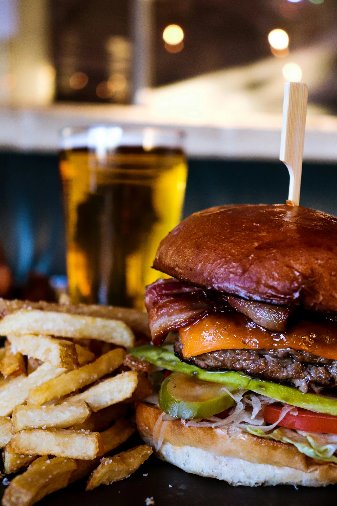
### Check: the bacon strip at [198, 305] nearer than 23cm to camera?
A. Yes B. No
B. No

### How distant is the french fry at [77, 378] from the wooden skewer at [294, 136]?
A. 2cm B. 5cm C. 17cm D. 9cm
C. 17cm

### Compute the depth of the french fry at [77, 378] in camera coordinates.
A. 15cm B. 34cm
B. 34cm

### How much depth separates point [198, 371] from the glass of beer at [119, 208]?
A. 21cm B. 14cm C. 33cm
B. 14cm

